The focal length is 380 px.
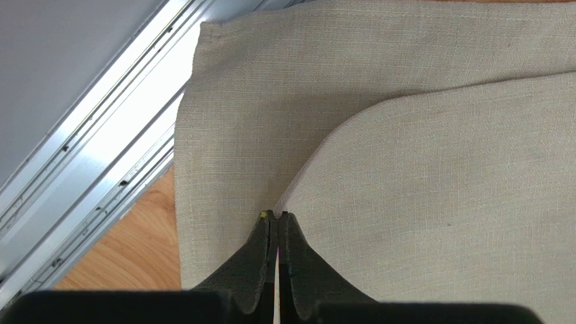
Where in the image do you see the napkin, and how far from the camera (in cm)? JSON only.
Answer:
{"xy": [428, 178], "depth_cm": 21.6}

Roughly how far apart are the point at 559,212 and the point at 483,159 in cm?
7.1

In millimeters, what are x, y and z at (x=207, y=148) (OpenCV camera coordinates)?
(-42, -7, 196)

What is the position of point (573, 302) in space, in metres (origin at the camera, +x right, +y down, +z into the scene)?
(0.202, 0.099, 0.266)

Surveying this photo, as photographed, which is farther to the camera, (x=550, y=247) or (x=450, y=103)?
(x=550, y=247)

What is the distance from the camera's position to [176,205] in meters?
0.203

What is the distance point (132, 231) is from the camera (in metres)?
0.213

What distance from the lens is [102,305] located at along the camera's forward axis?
0.106 feet

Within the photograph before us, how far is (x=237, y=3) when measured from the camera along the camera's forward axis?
20.9 centimetres

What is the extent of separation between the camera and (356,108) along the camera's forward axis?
202 mm

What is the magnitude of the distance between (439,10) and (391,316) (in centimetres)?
19.3

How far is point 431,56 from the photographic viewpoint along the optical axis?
0.646 ft

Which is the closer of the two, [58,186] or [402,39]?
[402,39]

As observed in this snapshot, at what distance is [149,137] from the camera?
0.224 metres

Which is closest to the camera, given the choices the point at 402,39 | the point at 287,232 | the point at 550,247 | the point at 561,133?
the point at 287,232

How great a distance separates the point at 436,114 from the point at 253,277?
0.522ft

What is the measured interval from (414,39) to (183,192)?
0.469ft

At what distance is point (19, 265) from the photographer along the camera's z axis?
238mm
